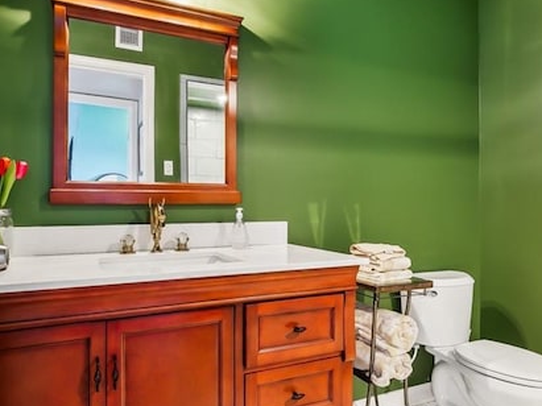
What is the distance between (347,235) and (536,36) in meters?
1.48

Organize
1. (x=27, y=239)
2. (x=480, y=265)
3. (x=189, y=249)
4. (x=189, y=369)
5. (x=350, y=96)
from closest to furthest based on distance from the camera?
(x=189, y=369), (x=27, y=239), (x=189, y=249), (x=350, y=96), (x=480, y=265)

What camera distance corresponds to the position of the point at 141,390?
3.91 ft

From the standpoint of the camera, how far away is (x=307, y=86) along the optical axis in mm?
2129

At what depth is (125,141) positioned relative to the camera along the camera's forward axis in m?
1.67

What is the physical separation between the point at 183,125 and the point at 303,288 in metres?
0.85

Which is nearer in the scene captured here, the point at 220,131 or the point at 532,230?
the point at 220,131

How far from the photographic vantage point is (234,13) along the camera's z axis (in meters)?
1.93

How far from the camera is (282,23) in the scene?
81.2 inches

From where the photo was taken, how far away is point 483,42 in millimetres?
2691

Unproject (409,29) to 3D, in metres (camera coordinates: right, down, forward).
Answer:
(0.75, -0.95, 2.45)

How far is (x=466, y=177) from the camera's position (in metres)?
2.66

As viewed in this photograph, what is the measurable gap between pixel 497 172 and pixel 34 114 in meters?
2.43

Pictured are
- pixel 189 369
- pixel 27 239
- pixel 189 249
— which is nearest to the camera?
pixel 189 369

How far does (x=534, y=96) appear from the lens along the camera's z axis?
7.97ft

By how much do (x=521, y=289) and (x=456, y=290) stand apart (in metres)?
0.53

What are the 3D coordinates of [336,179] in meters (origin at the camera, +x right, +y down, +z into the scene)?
(0.33, -0.12, 2.22)

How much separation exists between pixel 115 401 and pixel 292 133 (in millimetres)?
1386

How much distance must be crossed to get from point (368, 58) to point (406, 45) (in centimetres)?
28

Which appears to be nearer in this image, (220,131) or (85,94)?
(85,94)

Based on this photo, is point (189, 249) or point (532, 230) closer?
point (189, 249)

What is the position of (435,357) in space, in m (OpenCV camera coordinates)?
(0.84, 0.80, 2.27)

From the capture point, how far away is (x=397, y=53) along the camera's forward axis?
241 centimetres
